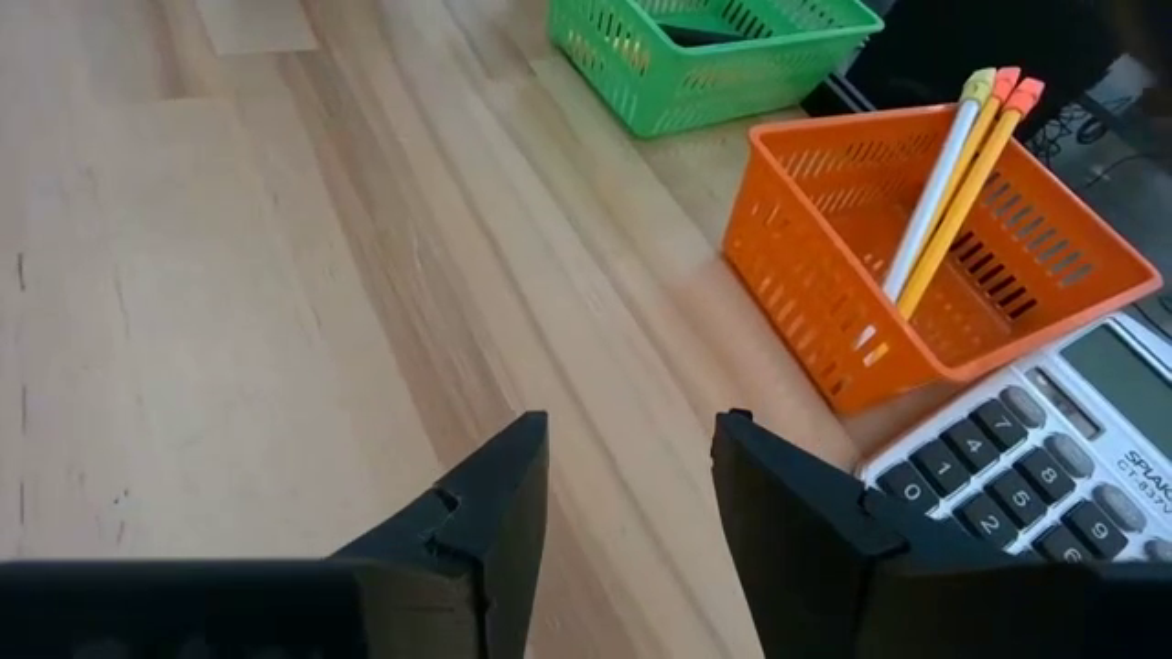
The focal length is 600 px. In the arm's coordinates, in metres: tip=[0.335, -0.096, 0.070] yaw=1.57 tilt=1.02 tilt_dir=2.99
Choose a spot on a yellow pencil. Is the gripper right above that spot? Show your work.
Yellow pencil: pixel (1022, 99)
Going straight down, the gripper lands at: (550, 557)
Gap right in the image ≈ 0.197 m
Gap up in the image ≈ 0.196 m
Image right, in the arm's axes = (cos(yaw), sin(yaw)) = (cos(1.57), sin(1.57)) = (0.001, 1.000)
Image up, in the arm's axes = (-sin(yaw), cos(yaw)) = (-1.000, 0.001)
Move = gap right · image right + gap up · image up = 0.197 · (0.001, 1.000) + 0.196 · (-1.000, 0.001) = (-0.196, 0.197) m
Target = tip + move = (0.335, -0.096) + (-0.196, 0.197) = (0.139, 0.101) m
Distance to move = √((-0.196)² + 0.197²) = 0.278 m
Lined up (within 0.02 m)? 0.278 ≥ 0.02, so no
